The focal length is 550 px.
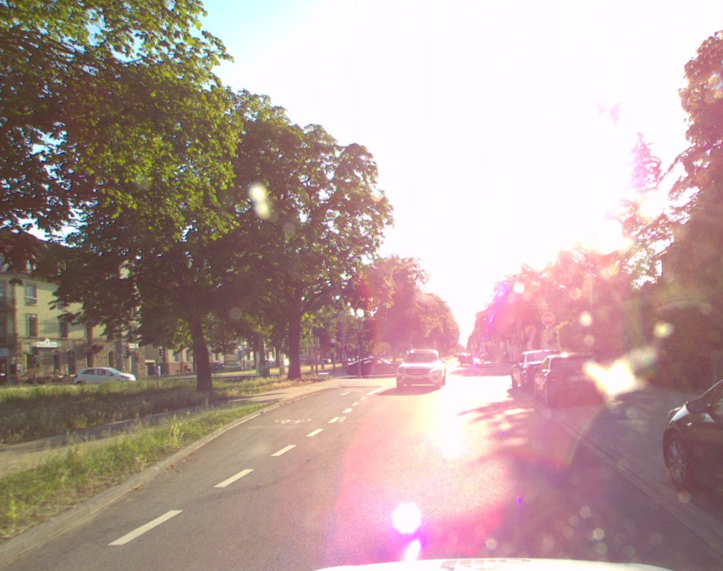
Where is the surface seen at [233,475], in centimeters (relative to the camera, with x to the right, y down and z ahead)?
(-160, 246, 750)

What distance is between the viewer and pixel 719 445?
4144 mm

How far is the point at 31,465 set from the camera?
8.46 metres

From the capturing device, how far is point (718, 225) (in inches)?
668

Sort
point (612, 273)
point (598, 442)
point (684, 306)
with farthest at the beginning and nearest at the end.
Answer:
point (612, 273) → point (684, 306) → point (598, 442)

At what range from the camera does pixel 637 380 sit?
1906 centimetres

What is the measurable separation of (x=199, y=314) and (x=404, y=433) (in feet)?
32.2

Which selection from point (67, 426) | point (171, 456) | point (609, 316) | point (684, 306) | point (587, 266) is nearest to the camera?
point (171, 456)

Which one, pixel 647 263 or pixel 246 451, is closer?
pixel 246 451

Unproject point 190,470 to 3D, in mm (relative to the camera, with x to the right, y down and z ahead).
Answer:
(-2245, 2507, 7964)

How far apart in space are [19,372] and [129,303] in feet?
183

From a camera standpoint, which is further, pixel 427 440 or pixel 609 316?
pixel 609 316

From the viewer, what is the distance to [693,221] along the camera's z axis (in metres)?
17.5

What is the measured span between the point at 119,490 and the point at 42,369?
70389 millimetres

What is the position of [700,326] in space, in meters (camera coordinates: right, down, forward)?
(8.83, 0.98, 12.98)

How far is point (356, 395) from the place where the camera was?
2033 centimetres

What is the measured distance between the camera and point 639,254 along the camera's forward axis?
101ft

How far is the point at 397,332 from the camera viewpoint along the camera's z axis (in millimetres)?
65400

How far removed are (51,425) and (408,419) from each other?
23.2 feet

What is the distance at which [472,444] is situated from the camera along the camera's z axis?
873cm

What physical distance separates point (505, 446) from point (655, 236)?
2796 centimetres

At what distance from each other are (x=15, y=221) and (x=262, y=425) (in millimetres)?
5781

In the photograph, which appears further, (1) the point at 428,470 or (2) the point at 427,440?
(2) the point at 427,440
